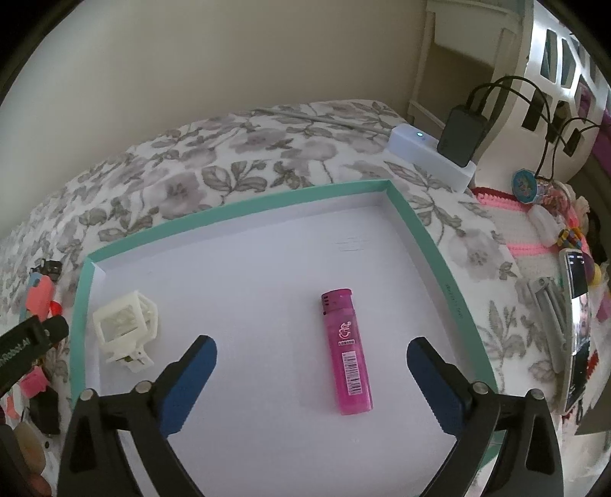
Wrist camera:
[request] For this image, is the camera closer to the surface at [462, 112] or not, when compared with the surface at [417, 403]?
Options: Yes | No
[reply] No
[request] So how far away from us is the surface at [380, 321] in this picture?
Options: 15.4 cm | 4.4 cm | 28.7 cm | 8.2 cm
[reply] 15.4 cm
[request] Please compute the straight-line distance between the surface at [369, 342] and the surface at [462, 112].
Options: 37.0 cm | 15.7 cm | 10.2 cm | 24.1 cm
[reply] 24.1 cm
